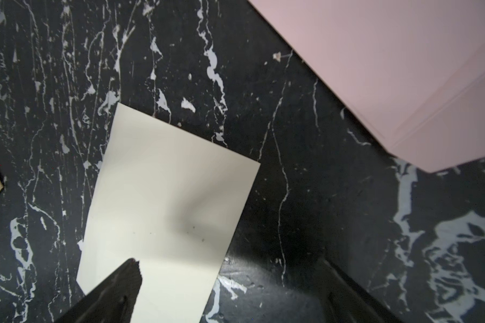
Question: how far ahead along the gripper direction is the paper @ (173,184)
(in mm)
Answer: 42mm.

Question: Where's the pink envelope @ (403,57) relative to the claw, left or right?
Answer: I'd say right.

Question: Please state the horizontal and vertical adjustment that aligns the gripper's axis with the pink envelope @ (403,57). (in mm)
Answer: Move 87mm to the right and 92mm up.

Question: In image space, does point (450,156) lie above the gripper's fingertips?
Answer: Yes.

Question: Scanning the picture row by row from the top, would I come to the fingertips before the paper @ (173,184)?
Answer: No.

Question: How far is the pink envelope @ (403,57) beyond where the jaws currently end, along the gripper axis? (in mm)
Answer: I'd say 41mm.

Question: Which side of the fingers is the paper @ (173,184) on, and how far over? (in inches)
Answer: It's 1.5in to the left.

